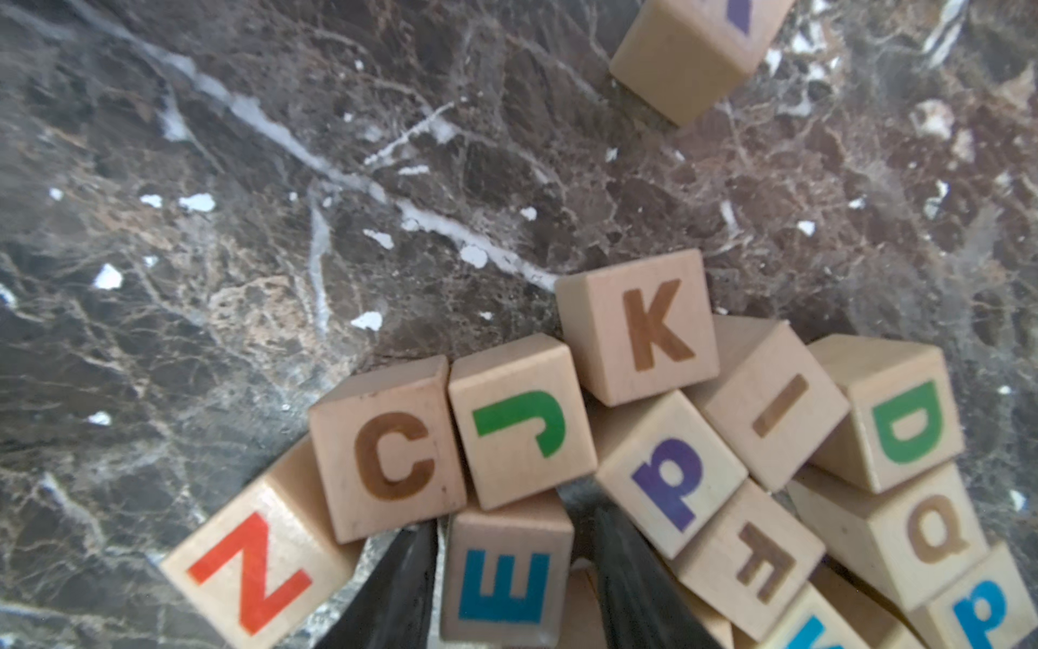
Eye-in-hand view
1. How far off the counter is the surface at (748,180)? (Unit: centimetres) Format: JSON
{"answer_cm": 0.0}
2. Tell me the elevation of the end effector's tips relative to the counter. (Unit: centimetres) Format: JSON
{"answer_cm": 2.0}
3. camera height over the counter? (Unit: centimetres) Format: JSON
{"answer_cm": 11.1}
